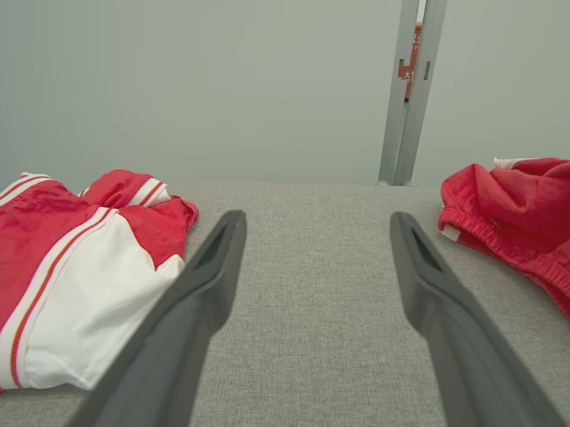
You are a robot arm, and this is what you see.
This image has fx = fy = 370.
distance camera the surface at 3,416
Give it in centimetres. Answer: 22 cm
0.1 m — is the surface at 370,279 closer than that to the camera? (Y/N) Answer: N
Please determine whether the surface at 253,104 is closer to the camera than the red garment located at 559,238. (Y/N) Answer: N
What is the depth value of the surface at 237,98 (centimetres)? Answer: 72 cm
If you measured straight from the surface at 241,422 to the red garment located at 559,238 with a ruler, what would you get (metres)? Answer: 0.27 m
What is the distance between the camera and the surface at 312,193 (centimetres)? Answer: 45 cm
